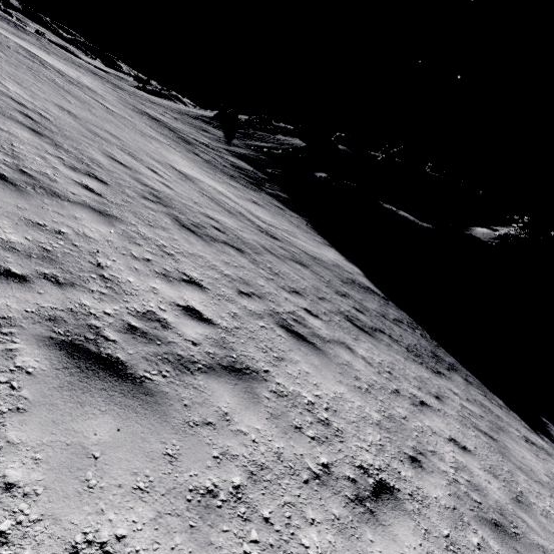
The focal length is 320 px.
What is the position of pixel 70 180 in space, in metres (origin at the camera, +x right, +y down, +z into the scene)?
(-4.25, -1.97, 6.40)

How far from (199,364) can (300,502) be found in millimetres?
1780

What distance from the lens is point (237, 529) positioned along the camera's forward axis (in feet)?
7.83

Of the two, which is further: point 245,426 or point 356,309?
point 356,309

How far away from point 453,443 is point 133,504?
6.48 meters

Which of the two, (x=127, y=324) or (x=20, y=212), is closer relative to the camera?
(x=127, y=324)

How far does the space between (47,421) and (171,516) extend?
1.12m

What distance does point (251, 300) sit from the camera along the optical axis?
6708mm

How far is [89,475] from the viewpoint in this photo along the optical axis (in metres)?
2.08

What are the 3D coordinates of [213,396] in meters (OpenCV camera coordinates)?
(-0.71, 1.33, 3.49)

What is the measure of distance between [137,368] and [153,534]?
150cm

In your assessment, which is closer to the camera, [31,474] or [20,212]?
[31,474]

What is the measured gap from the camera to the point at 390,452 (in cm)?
474

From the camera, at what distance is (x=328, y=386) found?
17.6ft

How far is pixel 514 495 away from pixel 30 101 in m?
16.0

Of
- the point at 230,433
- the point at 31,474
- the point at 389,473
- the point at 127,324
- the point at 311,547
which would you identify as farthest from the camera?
the point at 389,473

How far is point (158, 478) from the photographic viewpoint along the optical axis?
2.35 metres

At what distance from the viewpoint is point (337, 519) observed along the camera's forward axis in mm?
3060

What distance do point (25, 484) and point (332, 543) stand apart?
2.48 m

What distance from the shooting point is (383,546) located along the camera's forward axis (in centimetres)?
312

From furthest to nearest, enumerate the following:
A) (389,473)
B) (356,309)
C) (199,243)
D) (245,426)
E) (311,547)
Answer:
(356,309)
(199,243)
(389,473)
(245,426)
(311,547)

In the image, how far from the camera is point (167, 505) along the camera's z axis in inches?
87.5

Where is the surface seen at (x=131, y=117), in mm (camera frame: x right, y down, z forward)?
(-9830, -10700, 21318)
